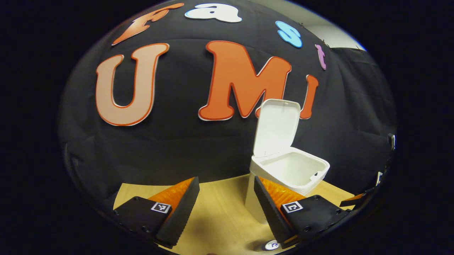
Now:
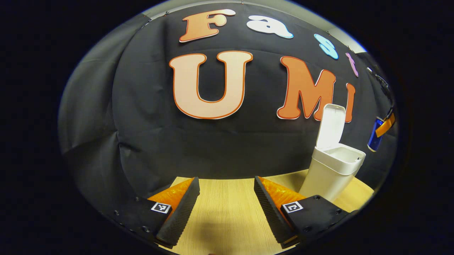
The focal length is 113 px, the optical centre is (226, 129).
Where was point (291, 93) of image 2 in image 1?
[218, 87]
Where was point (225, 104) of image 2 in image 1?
[135, 108]
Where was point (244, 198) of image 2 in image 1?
hidden
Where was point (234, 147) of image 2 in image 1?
[157, 154]
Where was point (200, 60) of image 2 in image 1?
[117, 62]
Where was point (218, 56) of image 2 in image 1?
[133, 54]
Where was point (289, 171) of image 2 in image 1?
[233, 176]
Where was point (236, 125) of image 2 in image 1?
[151, 131]
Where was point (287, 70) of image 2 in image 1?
[214, 57]
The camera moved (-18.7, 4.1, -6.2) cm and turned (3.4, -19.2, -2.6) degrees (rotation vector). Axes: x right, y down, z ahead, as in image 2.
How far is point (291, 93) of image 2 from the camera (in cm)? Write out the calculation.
Same point in image 1: (218, 87)
Lens distortion: too large to triangulate
Depth by eye ≈ 42.4 cm
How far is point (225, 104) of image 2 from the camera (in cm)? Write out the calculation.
Same point in image 1: (135, 108)
Lens distortion: too large to triangulate
Depth by eye ≈ 44.4 cm
